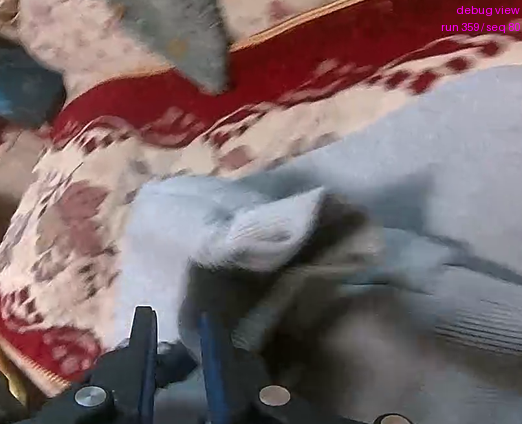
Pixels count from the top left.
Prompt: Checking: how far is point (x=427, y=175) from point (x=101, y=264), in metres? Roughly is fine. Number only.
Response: 0.47

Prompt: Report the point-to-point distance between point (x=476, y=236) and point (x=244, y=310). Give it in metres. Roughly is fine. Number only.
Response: 0.11

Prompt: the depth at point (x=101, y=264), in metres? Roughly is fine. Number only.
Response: 0.53

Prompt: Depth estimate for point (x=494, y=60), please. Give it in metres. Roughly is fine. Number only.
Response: 0.24

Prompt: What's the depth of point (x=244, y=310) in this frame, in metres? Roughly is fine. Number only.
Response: 0.17

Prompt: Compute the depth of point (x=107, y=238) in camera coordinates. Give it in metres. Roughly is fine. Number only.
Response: 0.54

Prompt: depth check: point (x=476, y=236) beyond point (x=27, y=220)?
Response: no

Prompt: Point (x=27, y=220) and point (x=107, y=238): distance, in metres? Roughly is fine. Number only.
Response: 0.23

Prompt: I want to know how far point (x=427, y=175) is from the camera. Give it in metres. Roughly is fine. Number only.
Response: 0.19

